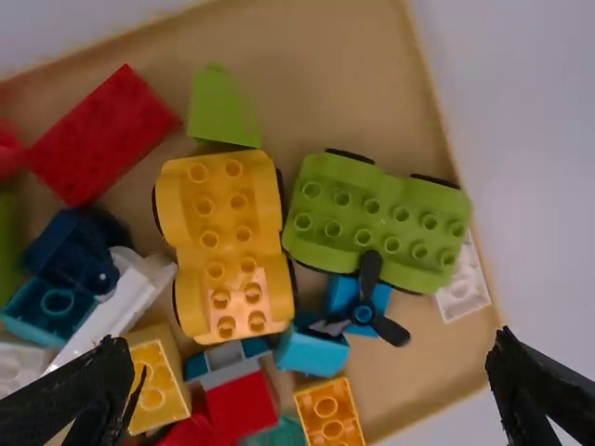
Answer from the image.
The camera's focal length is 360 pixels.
estimated depth of the wooden tray at 325,56 = 19 cm
estimated depth of the surface at 344,181 = 18 cm
estimated depth of the surface at 490,120 = 21 cm
estimated depth of the surface at 469,400 = 25 cm
estimated depth of the surface at 128,384 = 9 cm
estimated depth of the surface at 469,269 = 22 cm
the surface at 146,353 camera depth = 18 cm
the surface at 214,329 range from camera = 18 cm
